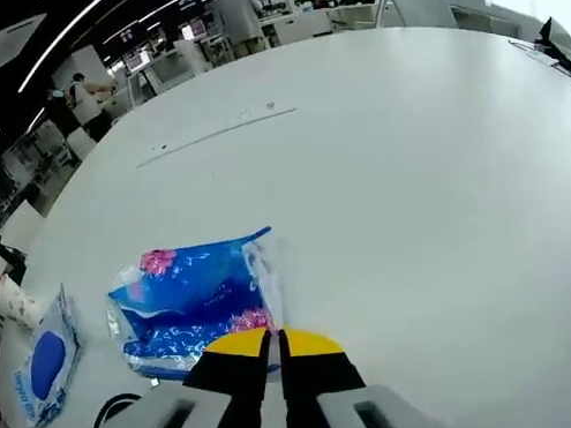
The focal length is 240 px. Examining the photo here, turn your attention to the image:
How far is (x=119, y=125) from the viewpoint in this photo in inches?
29.07

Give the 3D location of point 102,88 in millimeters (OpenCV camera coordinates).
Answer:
(-2391, -1681, 2219)

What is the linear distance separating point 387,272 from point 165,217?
229mm

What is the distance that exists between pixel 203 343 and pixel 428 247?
0.166 metres

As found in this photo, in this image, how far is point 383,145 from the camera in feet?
0.744

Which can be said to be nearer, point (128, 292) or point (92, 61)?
point (128, 292)

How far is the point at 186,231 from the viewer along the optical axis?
226mm

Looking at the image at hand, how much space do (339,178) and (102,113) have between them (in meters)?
3.322

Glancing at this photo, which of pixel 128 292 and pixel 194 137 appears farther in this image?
pixel 194 137

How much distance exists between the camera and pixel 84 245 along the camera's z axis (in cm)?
27.5

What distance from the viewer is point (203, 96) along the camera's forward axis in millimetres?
528

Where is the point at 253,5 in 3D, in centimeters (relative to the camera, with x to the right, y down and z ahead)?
(-28.2, -214.2, 180.0)

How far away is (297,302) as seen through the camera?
0.151 metres

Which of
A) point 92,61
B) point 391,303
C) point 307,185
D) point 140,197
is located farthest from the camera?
point 92,61

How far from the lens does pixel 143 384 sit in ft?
0.422

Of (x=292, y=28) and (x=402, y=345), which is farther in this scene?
(x=292, y=28)

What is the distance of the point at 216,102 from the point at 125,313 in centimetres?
44.4

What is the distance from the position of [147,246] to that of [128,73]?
11.792ft

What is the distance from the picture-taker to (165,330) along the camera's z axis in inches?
5.84

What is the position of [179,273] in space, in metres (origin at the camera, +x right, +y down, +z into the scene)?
(-0.086, 0.049, 0.181)

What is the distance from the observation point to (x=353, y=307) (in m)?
0.139

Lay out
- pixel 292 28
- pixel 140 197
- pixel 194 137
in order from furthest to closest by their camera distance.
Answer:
1. pixel 292 28
2. pixel 194 137
3. pixel 140 197

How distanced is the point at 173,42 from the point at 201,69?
0.476m
